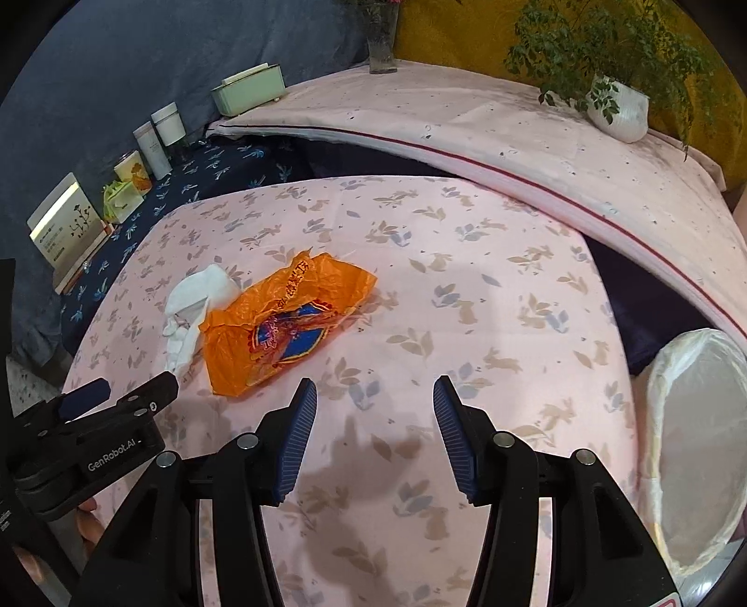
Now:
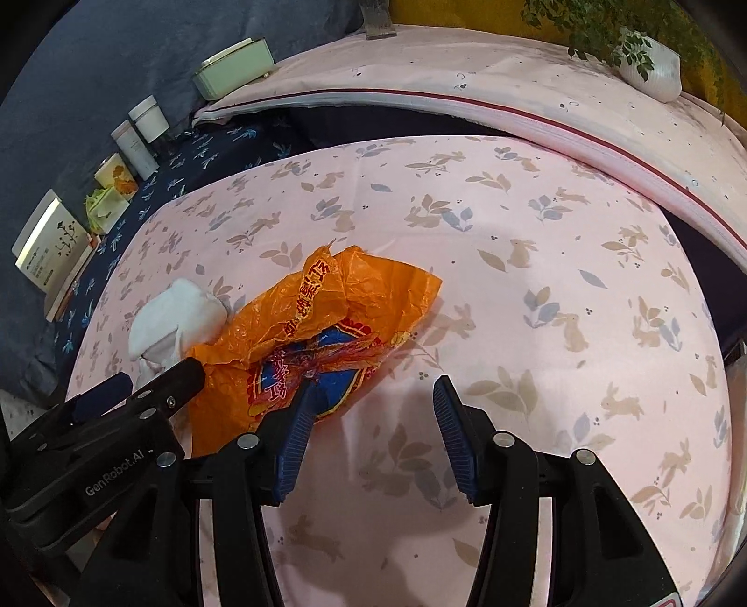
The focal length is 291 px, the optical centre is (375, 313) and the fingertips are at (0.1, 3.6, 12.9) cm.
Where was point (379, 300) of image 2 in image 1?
[338, 288]
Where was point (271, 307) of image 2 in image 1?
[267, 289]
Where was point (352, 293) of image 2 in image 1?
[322, 283]
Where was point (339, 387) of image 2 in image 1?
[311, 339]
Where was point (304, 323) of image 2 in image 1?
[290, 300]
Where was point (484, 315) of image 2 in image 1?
[405, 298]
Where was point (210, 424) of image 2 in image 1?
[222, 366]
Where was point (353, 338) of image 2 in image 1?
[321, 311]
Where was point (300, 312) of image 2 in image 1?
[288, 293]
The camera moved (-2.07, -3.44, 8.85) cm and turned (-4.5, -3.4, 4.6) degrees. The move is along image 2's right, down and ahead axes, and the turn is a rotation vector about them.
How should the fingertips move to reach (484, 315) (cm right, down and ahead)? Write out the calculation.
Match in image 1: (405, 298)
Lens distortion: too large to triangulate
Depth ≈ 14.4 cm
Right of the camera ≈ 5.7 cm
Down from the camera ≈ 0.1 cm
Offset = (right, down, depth) − fingertips = (5.7, 0.1, 14.4) − (0.1, 3.6, 12.9) = (5.6, -3.5, 1.5) cm
Between the fingers? no
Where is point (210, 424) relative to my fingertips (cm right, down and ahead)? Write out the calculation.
Match in image 1: (222, 366)
Lens distortion: too large to triangulate
Depth ≈ 12.7 cm
Right of the camera ≈ -8.7 cm
Down from the camera ≈ 5.8 cm
Offset = (right, down, depth) − fingertips = (-8.7, 5.8, 12.7) − (0.1, 3.6, 12.9) = (-8.8, 2.2, -0.2) cm
Between the fingers? no
